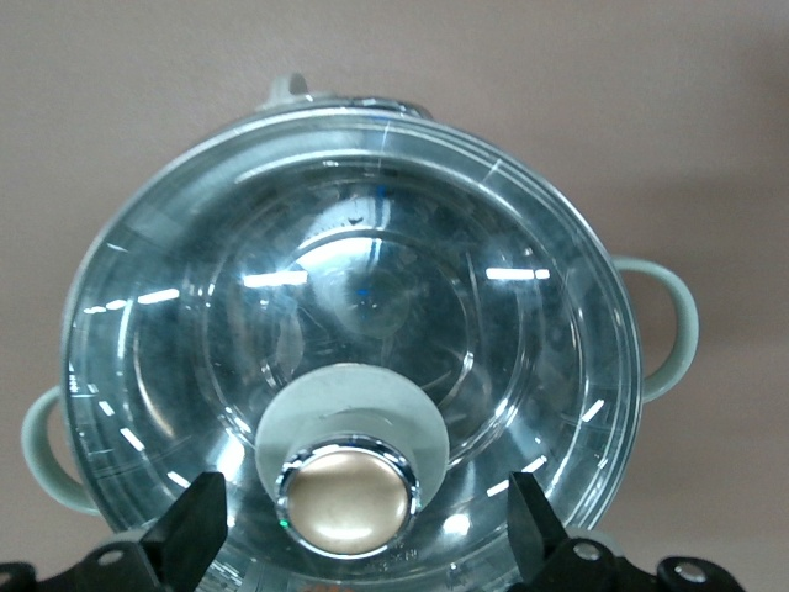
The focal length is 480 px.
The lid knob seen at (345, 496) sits 0.8 in from the gripper's fingertips.
